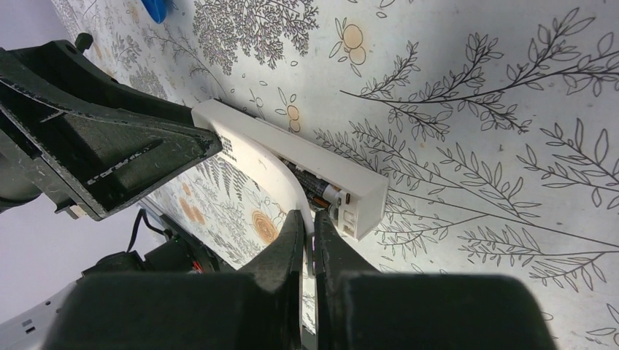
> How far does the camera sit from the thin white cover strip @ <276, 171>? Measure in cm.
roughly 16.6 centimeters
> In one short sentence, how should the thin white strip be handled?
Hold it gently and avoid bending it sharply, since it is thin and could crack or crease.
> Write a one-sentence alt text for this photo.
Black grippers work on a small white box with an open side, above a pale surface printed with leafy branches.
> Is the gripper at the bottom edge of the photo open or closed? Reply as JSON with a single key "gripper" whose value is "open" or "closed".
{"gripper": "closed"}
